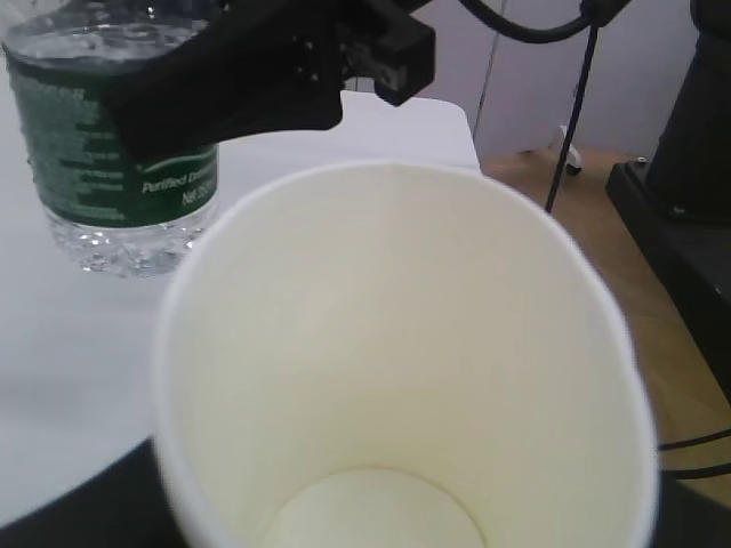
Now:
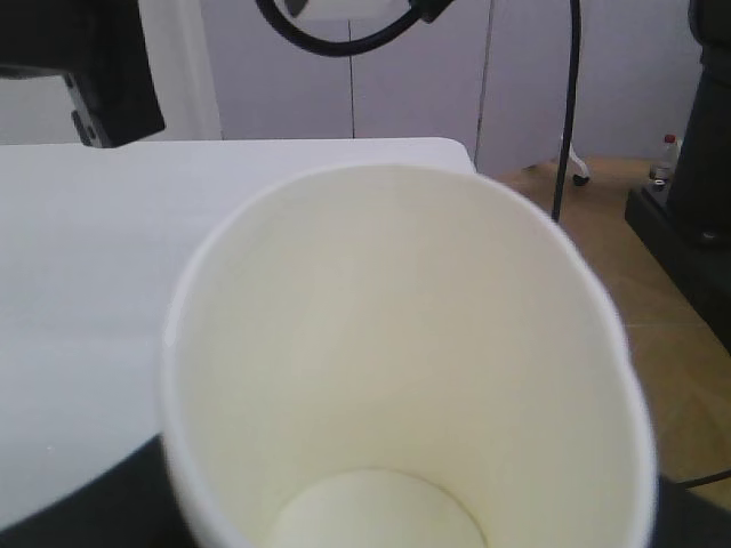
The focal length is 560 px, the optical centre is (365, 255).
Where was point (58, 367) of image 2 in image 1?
[65, 265]
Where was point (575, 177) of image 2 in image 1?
[568, 166]
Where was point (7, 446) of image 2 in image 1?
[15, 328]
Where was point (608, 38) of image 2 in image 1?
[618, 30]
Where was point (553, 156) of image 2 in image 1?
[550, 143]
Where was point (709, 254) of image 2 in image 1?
[678, 227]
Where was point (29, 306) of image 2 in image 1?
[37, 210]
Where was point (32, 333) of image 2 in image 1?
[40, 234]
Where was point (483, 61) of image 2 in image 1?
[492, 38]
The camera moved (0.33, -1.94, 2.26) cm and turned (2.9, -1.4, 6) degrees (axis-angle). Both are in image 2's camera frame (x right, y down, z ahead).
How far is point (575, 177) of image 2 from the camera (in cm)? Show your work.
In image 1: (568, 166)
Lens distortion: small
With the camera's turn undone = (568, 166) rotated by (-2.9, 1.4, -6) degrees = (573, 173)
Parallax in y = 173 − 177 = -4 px, too small to triangulate
Depth by eye ≈ 239.6 cm
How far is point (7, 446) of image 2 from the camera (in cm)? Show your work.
In image 1: (15, 328)
Lens distortion: small
With the camera's turn undone = (15, 328) rotated by (-2.9, 1.4, -6) degrees = (41, 391)
Parallax in y = 391 − 446 = -55 px
Pixels from centre = 391 − 255 = 136 px
Depth = (focal length × move down − pixels from centre × move ahead) ÷ parallax = (560 × (-1.94) − 136 × 2.26) ÷ (-55) = (-1086.4 − 307.36) ÷ (-55) = -1393.76 ÷ (-55) = 25.3 cm
